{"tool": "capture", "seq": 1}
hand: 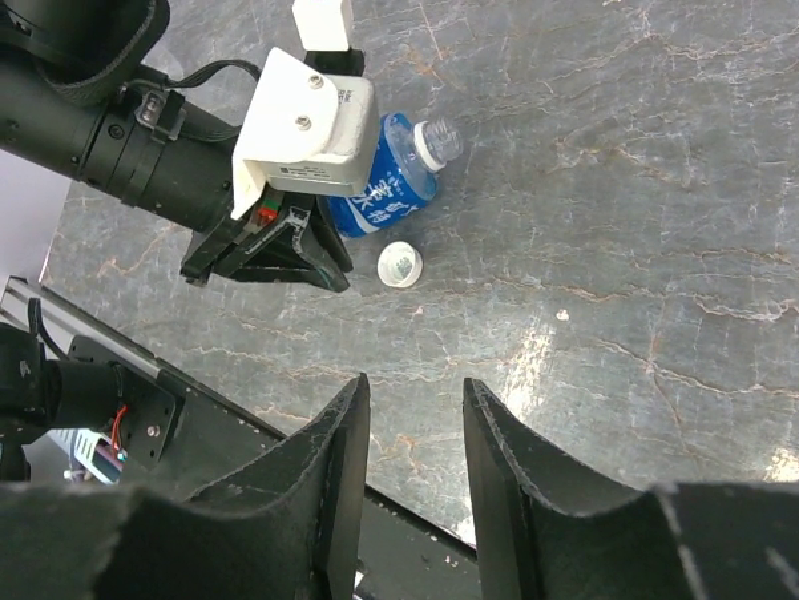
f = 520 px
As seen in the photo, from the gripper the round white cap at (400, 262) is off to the left.
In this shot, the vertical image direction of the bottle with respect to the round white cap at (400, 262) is up.
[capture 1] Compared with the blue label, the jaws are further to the right in the image.
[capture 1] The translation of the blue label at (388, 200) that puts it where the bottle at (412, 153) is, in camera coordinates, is 1.5 centimeters right, 2.9 centimeters up and 0.3 centimeters back.
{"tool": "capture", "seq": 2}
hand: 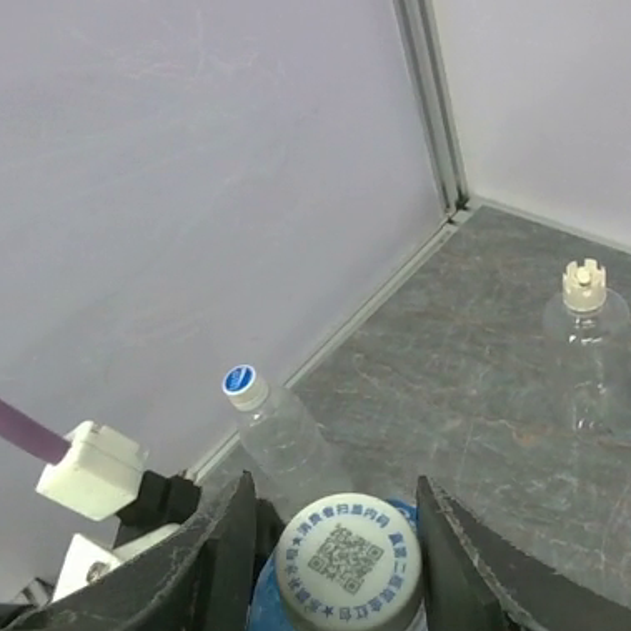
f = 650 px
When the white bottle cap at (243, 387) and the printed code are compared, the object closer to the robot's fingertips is the printed code.
